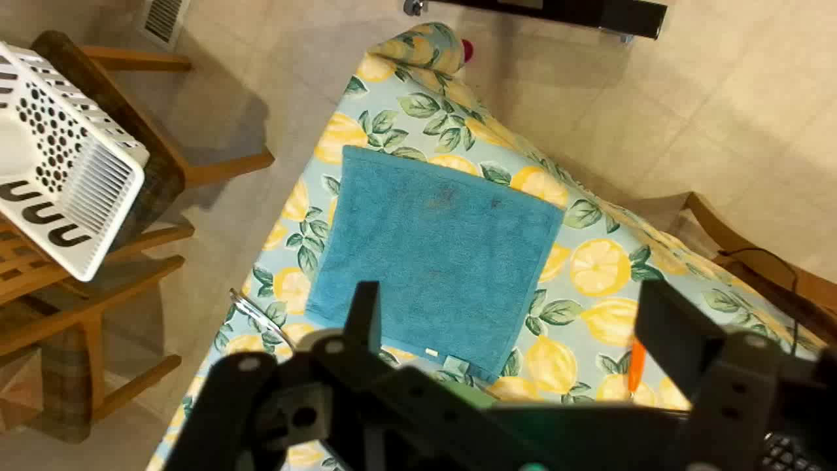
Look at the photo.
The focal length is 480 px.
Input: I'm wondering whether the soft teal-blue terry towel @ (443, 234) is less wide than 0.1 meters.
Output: Nope.
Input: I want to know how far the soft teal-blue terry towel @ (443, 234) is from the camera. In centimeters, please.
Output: 65.9 centimeters.
